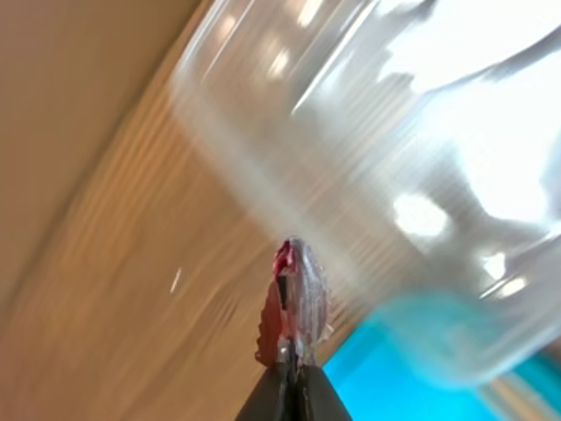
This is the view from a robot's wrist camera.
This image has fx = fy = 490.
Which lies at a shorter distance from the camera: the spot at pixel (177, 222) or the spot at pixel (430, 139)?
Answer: Looking at the spot at pixel (177, 222) and the spot at pixel (430, 139), the camera sits closer to the spot at pixel (430, 139).
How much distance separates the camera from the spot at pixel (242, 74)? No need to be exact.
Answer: From the lens, the spot at pixel (242, 74) is about 326 millimeters away.
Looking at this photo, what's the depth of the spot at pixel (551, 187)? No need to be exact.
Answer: The spot at pixel (551, 187) appears at a camera distance of 240 millimeters.
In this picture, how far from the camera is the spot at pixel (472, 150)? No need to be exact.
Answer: Looking through the camera, the spot at pixel (472, 150) is about 258 millimeters away.
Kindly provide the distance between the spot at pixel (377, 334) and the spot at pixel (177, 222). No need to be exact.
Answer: Going straight from the spot at pixel (377, 334) to the spot at pixel (177, 222) covers 168 millimeters.
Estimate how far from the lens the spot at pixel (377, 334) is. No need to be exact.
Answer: The spot at pixel (377, 334) lies at roughly 291 millimeters from the camera.
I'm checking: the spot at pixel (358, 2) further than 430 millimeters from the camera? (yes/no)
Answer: No
